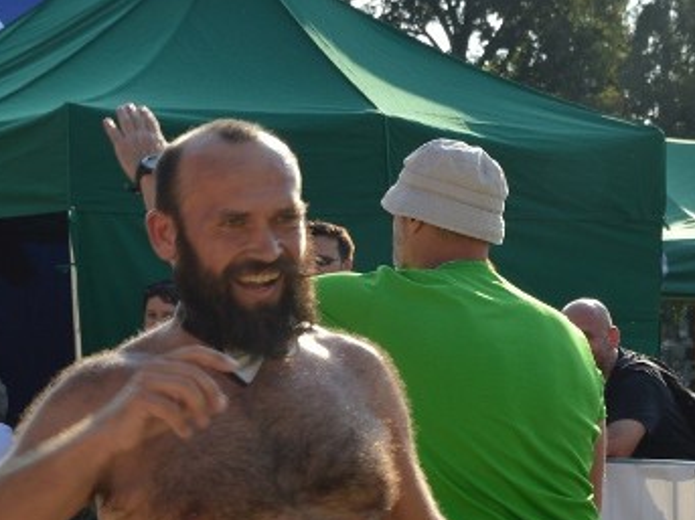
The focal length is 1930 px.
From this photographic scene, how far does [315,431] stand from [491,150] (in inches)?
261

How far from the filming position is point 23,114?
9207 millimetres

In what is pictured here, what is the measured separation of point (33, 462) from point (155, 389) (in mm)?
238

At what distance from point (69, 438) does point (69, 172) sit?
6.24m

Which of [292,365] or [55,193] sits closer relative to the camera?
[292,365]

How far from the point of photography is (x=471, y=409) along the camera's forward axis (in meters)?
3.99

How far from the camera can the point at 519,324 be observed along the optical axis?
4.08m

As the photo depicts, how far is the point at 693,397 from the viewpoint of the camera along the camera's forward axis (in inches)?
289

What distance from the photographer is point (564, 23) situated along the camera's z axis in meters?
49.7

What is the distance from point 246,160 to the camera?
9.29ft

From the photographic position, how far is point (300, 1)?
10861 mm

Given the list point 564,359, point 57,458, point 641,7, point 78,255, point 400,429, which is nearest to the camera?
point 57,458

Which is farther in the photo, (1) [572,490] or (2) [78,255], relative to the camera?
(2) [78,255]

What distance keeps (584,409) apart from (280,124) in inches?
196

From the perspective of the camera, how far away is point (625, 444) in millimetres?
7026

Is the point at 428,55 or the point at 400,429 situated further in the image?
the point at 428,55

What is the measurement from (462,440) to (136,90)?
18.5 ft

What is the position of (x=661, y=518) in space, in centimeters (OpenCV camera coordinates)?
(108, 90, 657)

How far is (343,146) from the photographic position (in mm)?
9095

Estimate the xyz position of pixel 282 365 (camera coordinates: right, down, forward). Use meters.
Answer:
(-0.09, 0.16, 2.85)

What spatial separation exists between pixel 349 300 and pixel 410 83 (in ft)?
20.5

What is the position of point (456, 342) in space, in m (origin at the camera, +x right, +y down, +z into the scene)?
(0.23, 0.17, 3.99)

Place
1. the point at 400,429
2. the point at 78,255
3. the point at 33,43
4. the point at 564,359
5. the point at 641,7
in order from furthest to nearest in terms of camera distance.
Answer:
the point at 641,7
the point at 33,43
the point at 78,255
the point at 564,359
the point at 400,429
